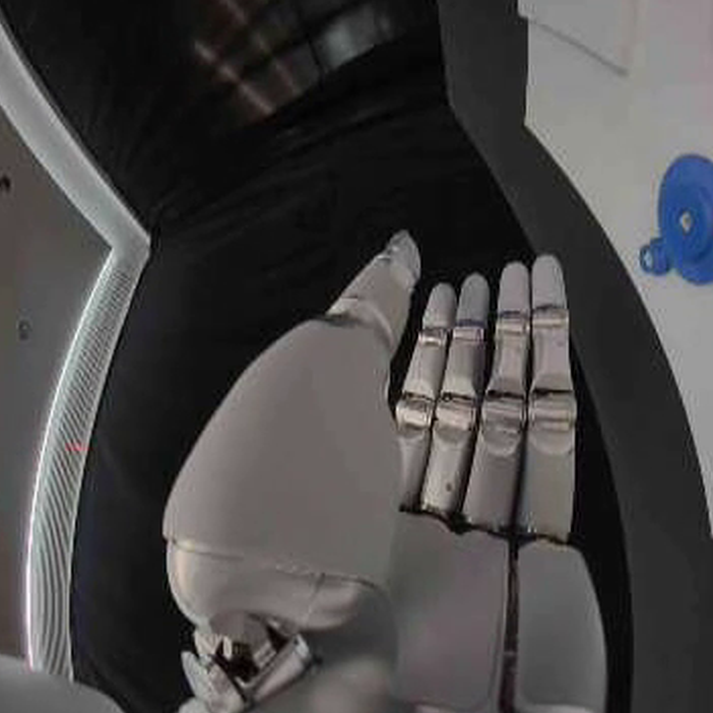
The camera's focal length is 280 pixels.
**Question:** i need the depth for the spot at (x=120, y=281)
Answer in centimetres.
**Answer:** ~123.0 centimetres

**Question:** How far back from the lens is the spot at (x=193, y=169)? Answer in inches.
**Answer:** ~47.4 inches

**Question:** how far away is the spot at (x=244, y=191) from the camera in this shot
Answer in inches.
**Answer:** ~47.0 inches

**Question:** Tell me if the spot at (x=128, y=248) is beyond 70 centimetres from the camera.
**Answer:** yes

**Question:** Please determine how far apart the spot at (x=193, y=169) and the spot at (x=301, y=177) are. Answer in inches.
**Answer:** ~26.7 inches

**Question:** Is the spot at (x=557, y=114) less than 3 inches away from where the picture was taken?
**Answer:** no

